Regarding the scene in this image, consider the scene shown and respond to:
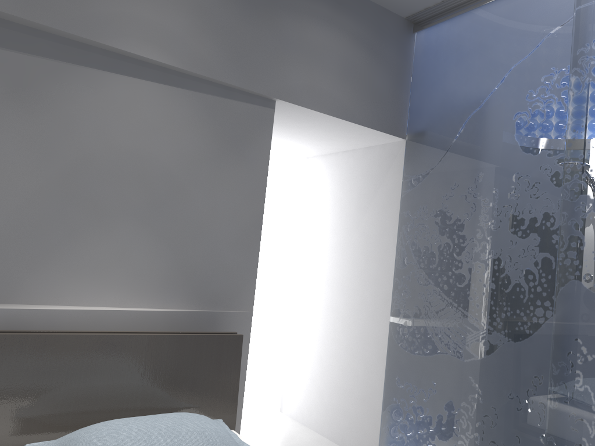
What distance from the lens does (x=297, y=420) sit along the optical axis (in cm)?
379

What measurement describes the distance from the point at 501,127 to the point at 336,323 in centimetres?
169

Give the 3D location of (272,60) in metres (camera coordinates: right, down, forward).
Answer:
(-0.13, -0.84, 2.64)

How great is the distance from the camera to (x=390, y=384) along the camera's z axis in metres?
3.05

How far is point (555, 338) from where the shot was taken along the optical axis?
2247mm

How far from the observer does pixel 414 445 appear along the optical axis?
285 cm

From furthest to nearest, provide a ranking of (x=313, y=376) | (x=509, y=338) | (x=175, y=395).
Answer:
(x=313, y=376)
(x=509, y=338)
(x=175, y=395)

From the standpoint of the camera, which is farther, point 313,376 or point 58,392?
point 313,376

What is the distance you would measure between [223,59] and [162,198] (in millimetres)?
735

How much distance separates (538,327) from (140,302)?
5.90ft

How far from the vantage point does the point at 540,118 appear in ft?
8.08

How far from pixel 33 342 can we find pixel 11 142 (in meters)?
0.78

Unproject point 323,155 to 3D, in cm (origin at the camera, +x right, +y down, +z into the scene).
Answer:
(20, -51, 393)

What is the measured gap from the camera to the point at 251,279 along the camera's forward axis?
8.57 ft

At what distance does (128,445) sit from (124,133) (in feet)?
4.23

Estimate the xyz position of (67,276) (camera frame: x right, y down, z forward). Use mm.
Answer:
(-953, 220, 2130)

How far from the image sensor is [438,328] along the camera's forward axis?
9.20 ft

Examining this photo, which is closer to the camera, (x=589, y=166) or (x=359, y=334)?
(x=589, y=166)

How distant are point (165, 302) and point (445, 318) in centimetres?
147

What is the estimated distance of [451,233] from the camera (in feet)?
9.23

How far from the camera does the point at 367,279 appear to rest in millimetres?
3358

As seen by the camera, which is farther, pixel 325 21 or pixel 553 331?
pixel 325 21

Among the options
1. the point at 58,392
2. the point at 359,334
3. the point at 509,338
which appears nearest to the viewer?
the point at 58,392
